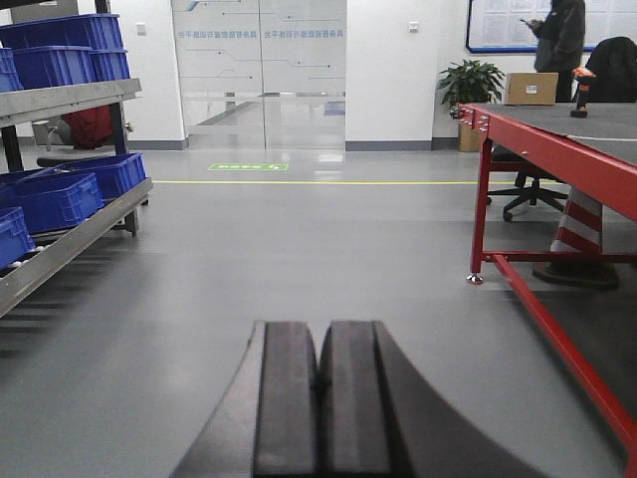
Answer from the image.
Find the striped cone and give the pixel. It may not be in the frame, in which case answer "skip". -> (577,234)
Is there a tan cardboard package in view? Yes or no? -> yes
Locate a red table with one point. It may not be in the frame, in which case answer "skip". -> (557,139)
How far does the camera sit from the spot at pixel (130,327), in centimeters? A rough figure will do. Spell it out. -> one hundred ninety-one centimetres
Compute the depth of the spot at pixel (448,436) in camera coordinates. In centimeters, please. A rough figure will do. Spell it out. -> eight centimetres
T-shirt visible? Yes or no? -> no
